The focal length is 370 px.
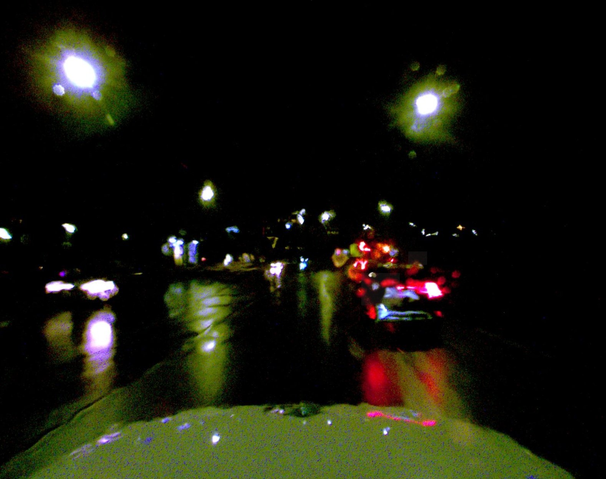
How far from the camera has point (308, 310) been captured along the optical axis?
39.7ft

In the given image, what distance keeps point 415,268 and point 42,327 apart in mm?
8824

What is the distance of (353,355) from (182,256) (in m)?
70.3

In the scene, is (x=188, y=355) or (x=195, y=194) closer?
(x=188, y=355)

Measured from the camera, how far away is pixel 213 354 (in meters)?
6.44

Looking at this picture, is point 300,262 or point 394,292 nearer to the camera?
point 394,292

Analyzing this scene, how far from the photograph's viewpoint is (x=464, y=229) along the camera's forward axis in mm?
20651

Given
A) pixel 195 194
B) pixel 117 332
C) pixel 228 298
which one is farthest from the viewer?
pixel 195 194

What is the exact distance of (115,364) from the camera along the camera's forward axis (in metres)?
5.65

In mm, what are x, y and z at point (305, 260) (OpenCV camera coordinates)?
(385, 3098, 55904)

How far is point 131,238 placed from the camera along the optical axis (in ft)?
210

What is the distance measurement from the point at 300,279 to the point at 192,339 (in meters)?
48.6

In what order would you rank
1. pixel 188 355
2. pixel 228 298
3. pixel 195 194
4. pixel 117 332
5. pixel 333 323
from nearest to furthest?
pixel 188 355
pixel 117 332
pixel 333 323
pixel 228 298
pixel 195 194

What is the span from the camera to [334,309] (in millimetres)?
12656

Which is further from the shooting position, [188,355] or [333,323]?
[333,323]

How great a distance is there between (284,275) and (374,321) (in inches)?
1930

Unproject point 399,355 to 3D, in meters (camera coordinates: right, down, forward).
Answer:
(1.88, 2.23, 7.20)

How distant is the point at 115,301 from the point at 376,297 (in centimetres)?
1053

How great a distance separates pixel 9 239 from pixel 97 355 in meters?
10.5

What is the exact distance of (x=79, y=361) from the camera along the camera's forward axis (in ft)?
19.0

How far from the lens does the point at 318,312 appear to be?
11.8 meters

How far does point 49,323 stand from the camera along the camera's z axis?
9416 mm

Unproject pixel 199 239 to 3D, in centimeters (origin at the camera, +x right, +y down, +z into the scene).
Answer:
(-1296, -3, 4633)
